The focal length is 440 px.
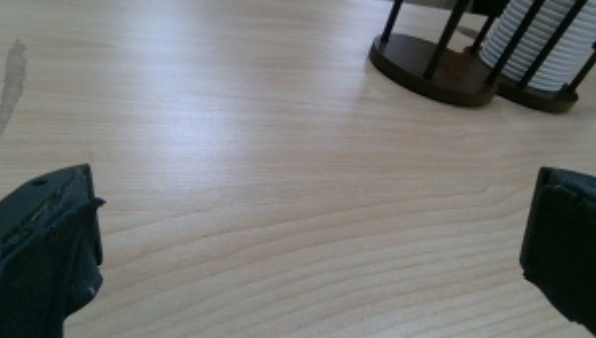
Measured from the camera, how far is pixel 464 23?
0.581m

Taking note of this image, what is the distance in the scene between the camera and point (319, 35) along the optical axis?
383mm

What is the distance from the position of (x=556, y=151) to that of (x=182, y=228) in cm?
28.2

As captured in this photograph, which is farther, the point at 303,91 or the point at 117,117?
the point at 303,91

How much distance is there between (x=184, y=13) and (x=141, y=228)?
233 mm

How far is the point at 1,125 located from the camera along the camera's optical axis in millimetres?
180

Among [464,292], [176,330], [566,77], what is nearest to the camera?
[176,330]

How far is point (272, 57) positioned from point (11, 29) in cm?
16.7

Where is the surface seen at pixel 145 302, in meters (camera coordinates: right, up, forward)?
(-0.049, -0.043, 0.136)

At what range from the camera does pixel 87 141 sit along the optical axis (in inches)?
7.43

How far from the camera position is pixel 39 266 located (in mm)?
64

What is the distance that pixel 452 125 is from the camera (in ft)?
1.016

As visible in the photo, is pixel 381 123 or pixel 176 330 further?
pixel 381 123

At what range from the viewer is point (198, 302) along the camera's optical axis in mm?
141

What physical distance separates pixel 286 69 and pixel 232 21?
0.081 m

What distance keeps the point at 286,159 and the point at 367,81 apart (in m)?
0.138

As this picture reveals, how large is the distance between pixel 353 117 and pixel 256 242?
0.133 metres

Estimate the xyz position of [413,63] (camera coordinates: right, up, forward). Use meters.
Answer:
(0.091, 0.084, 0.355)

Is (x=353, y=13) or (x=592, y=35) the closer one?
(x=592, y=35)

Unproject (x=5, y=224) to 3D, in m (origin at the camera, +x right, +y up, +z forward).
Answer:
(-0.044, -0.008, 0.062)

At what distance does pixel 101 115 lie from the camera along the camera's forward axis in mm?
206

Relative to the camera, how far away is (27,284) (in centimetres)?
6.1

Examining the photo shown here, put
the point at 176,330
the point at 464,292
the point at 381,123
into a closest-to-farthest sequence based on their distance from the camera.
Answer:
the point at 176,330, the point at 464,292, the point at 381,123
